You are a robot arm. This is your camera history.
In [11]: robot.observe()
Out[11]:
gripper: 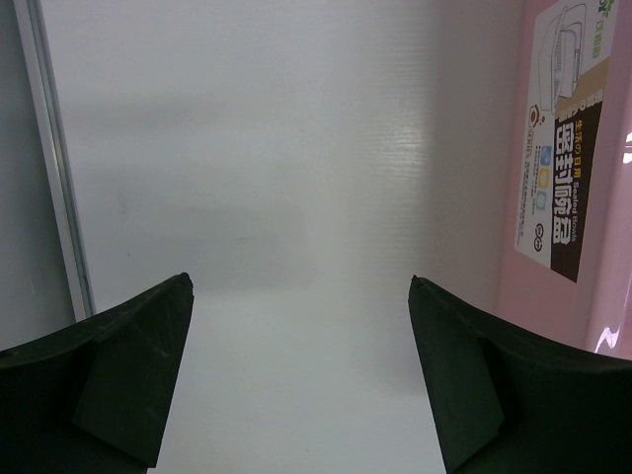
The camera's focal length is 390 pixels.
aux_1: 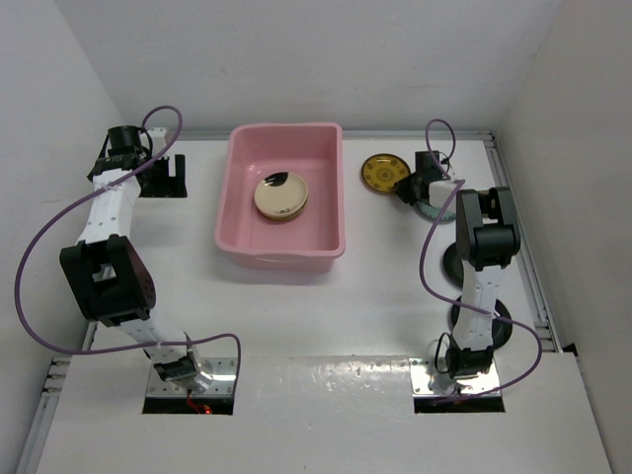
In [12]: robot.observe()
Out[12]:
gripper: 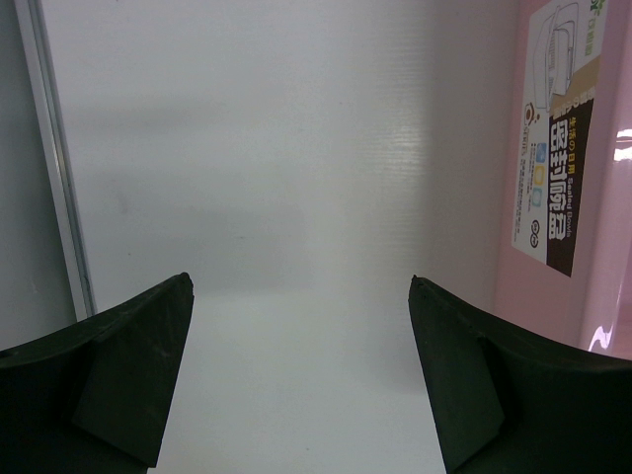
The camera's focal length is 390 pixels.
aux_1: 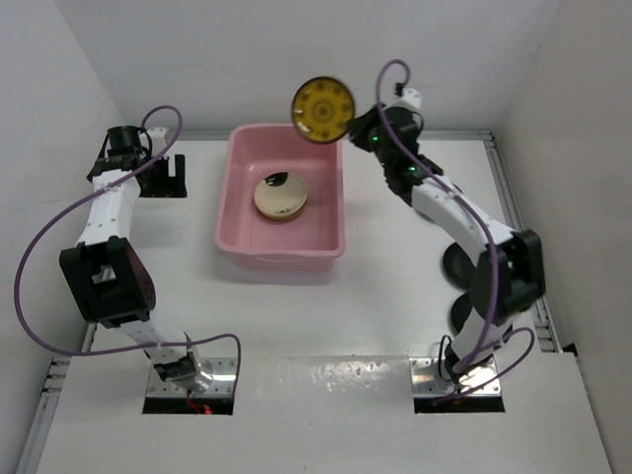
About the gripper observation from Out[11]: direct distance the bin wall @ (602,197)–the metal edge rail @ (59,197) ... 14 in
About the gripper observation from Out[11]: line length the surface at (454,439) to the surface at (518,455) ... 1 in
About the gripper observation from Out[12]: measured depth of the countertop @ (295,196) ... 12 in
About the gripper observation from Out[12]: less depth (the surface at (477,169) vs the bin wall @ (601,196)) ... the bin wall @ (601,196)
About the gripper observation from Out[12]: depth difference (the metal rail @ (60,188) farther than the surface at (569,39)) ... 4 in
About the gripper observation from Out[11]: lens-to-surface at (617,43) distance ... 6 in
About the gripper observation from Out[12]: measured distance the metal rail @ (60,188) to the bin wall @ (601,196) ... 14 in
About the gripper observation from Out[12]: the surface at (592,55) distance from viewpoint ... 7 in
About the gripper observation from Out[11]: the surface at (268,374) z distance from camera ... 13 in
